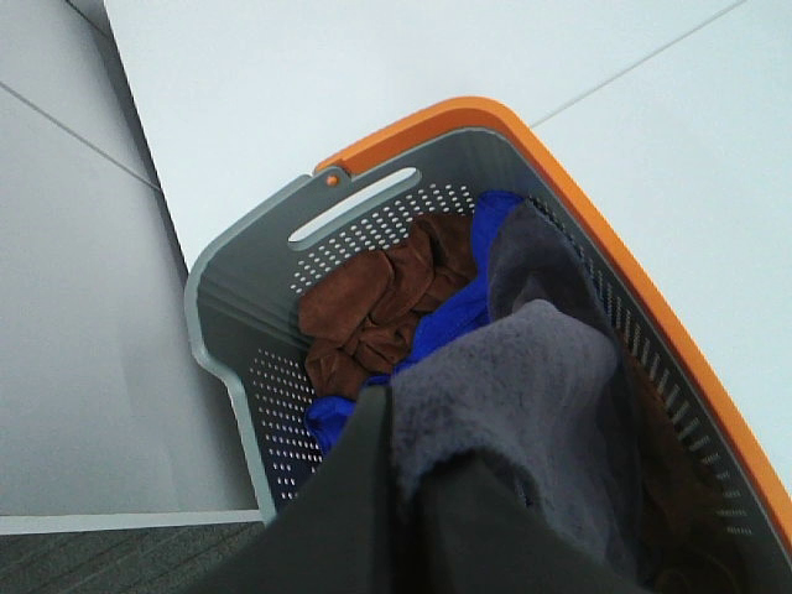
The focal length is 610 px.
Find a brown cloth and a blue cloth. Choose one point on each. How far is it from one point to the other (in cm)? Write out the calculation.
Brown cloth: at (361, 314), depth ≈ 51.6 cm
Blue cloth: at (463, 314), depth ≈ 49.7 cm
Difference in the image plane ≈ 8.4 cm
Depth difference = 51.6 - 49.7 = 1.9 cm
Total distance = √(difference in the image plane² + depth difference²) = √(8.4² + 1.9²) = 8.6 cm
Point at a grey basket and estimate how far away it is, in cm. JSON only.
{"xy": [249, 279], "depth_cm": 47.0}
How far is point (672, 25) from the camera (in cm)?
58.5
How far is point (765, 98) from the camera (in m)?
0.535
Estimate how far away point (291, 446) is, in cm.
46.0
